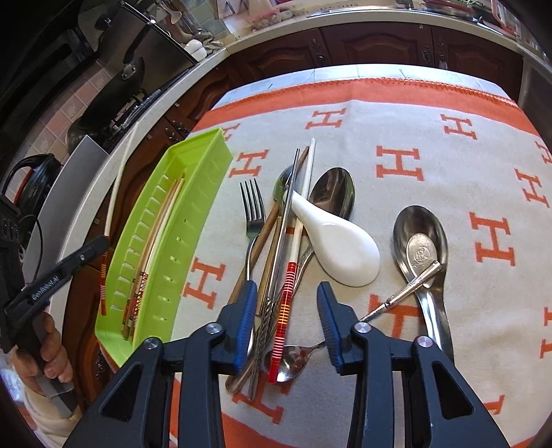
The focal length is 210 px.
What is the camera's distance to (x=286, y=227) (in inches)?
7.08

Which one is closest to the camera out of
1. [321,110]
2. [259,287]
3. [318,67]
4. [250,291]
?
[250,291]

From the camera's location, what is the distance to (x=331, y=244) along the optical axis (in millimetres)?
145

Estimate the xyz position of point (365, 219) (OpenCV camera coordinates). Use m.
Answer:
(0.065, -0.014, 0.164)

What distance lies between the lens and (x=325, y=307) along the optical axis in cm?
9.8

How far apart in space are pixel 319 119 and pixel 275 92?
0.157 m

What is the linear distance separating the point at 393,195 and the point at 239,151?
0.679ft

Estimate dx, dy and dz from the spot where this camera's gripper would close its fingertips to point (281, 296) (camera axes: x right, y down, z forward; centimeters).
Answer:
(-0.4, 0.8, 2.3)

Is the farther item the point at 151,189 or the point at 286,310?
the point at 151,189

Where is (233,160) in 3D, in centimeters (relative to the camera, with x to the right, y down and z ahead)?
(-7.0, -10.3, 26.7)

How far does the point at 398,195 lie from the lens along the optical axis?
6.34 inches

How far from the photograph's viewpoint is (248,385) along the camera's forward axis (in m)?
0.135

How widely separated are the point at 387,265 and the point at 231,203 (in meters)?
0.170

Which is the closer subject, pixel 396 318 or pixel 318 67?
pixel 396 318

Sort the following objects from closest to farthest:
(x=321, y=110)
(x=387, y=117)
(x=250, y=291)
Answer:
1. (x=250, y=291)
2. (x=387, y=117)
3. (x=321, y=110)

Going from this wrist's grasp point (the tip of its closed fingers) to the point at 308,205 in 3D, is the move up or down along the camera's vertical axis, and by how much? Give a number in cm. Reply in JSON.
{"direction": "up", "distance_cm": 6.1}

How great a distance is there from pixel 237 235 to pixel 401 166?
17.3 cm

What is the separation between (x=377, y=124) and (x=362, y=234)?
15.4 cm

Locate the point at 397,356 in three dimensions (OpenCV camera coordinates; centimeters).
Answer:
(4.4, 4.7, 6.4)

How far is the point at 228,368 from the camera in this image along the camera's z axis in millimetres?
64

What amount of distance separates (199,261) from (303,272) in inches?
4.53

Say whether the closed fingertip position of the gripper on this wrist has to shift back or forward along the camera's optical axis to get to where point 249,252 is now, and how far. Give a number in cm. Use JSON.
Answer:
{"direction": "forward", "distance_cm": 5.3}

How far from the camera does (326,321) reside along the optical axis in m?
0.092

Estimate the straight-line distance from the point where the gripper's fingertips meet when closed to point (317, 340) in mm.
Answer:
43

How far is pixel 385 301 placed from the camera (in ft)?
0.407

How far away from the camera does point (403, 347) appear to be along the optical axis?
2.69 inches

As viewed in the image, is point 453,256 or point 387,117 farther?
point 387,117
